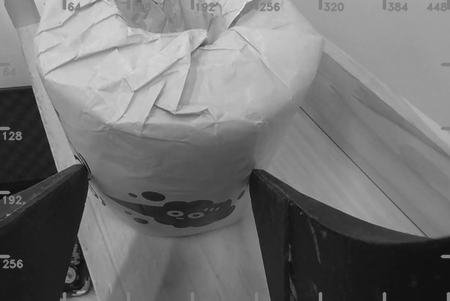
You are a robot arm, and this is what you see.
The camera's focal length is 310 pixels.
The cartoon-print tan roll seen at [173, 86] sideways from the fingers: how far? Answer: 0.4 cm right
